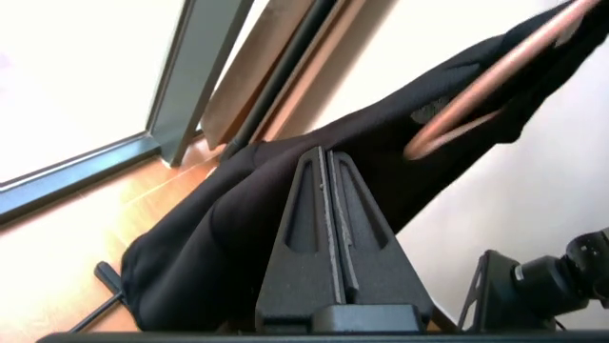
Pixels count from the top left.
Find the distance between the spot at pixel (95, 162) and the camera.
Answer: about 1.136 m
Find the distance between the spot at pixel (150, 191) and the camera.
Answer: about 1.244 m
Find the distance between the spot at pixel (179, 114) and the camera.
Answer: about 1.205 m
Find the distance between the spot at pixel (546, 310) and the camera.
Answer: about 0.482 m
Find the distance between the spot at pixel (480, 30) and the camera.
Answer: about 1.001 m
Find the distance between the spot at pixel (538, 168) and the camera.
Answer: about 1.084 m
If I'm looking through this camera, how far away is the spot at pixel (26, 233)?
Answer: about 0.929 m
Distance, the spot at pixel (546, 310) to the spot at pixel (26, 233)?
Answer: about 1.316 m
